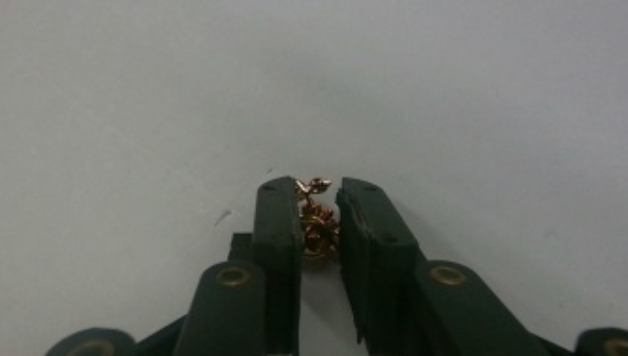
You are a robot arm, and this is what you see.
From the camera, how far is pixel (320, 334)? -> 4.1 in
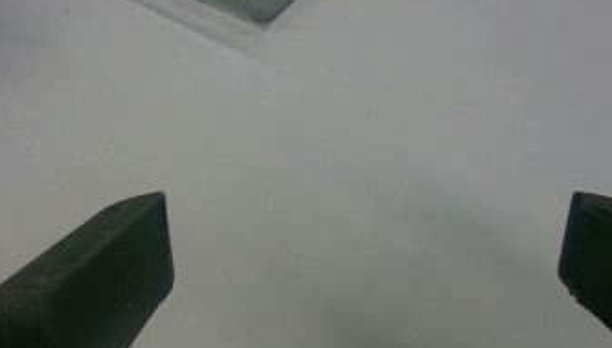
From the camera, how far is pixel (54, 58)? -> 10.8 in
